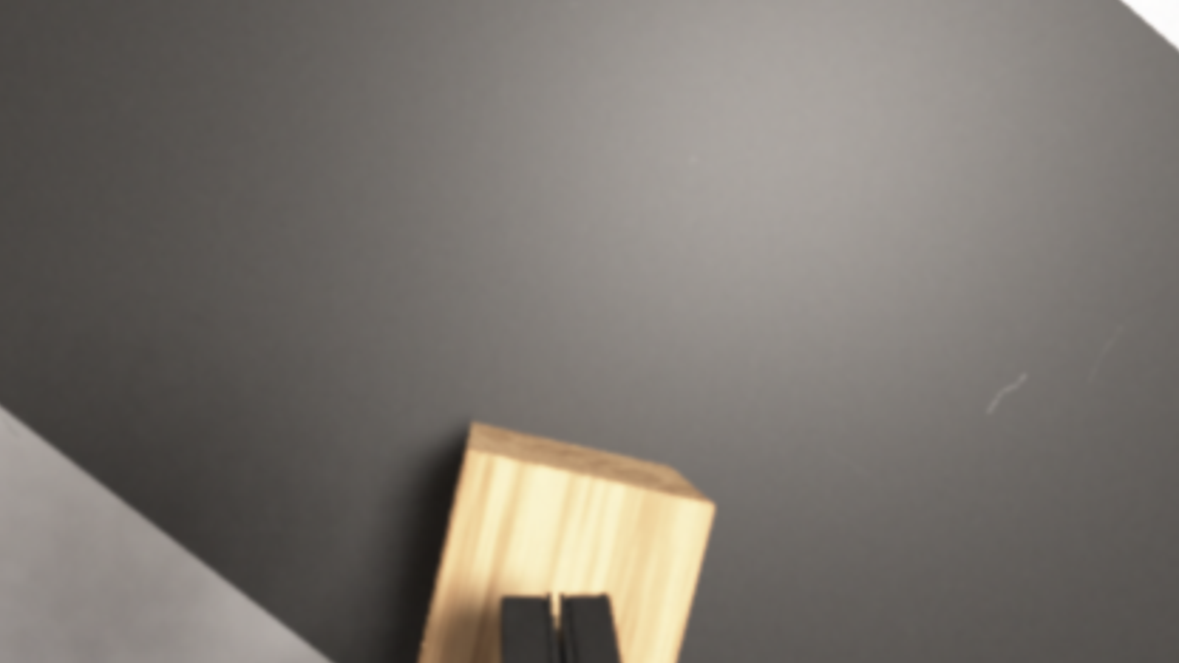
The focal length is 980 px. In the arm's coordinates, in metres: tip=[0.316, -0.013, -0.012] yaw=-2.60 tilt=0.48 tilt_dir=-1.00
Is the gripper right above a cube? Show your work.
Cube: pixel (562, 548)
Where the gripper would land: (544, 589)
Gap right in the image ≈ 0.003 m
Gap up in the image ≈ 0.007 m
Image right, in the arm's axes = (cos(yaw), sin(yaw)) = (cos(-2.60), sin(-2.60)) = (-0.857, -0.516)
Image up, in the arm's axes = (-sin(yaw), cos(yaw)) = (0.516, -0.857)
Move = gap right * image right + gap up * image up = 0.003 * (-0.857, -0.516) + 0.007 * (0.516, -0.857) = (0.001, -0.008) m
New position = tip + move = (0.316, -0.013) + (0.001, -0.008) = (0.317, -0.021) m
Length of the move = sqrt(0.001^2 + (-0.008)^2) = 0.008 m
Lined up (within 0.02 m)? 0.008 < 0.02, so yes
